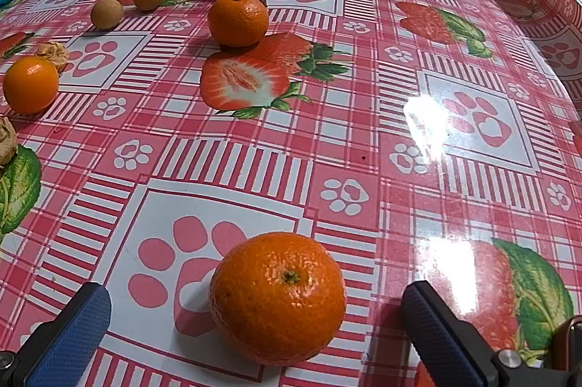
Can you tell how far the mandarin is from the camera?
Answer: 8.2 cm
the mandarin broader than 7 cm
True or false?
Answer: false
